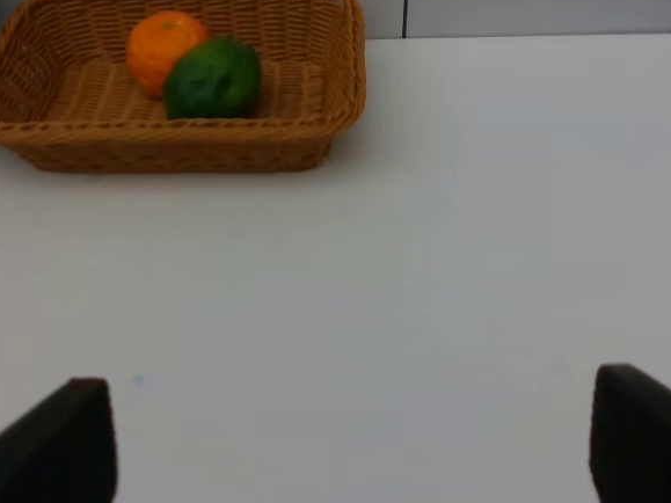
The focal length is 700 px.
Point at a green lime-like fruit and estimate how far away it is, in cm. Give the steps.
Pixel: (214, 80)
Opposite edges: (166, 78), (259, 76)
Span in the image = √((259 - 166)² + (78 - 76)²) = 93 px
Actual span ≈ 7.0 cm
Depth = focal length · actual span / span in the image = 700 · 7.0 / 93 = 52.7 cm
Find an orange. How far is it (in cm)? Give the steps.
Pixel: (168, 34)
Opposite edges: (135, 77), (187, 14)
Span in the image = √((187 - 135)² + (77 - 14)²) = 82 px
Actual span ≈ 6.9 cm
Depth = focal length · actual span / span in the image = 700 · 6.9 / 82 = 58.9 cm
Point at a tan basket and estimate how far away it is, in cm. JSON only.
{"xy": [55, 96], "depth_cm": 62.0}
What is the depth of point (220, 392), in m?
0.422
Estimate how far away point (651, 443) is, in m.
0.094
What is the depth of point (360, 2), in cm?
65.6
